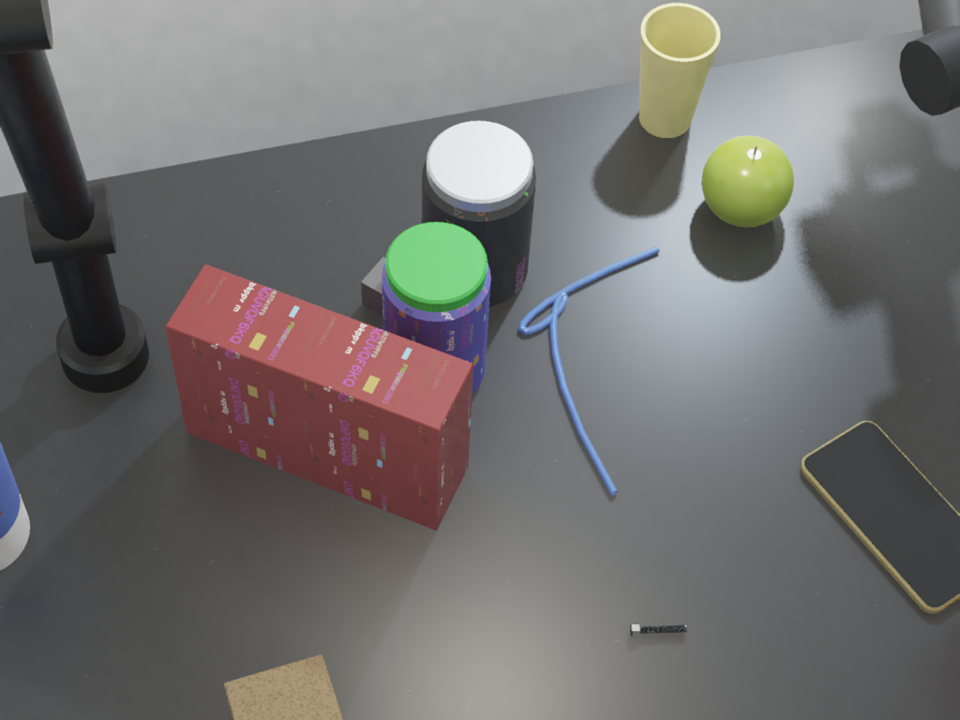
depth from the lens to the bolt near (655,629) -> 1.31 meters.
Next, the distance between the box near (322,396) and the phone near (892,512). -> 0.45 meters.
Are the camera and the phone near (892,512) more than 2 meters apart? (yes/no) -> No.
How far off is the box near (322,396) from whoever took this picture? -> 1.27 meters.
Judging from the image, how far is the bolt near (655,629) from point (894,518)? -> 0.21 meters.
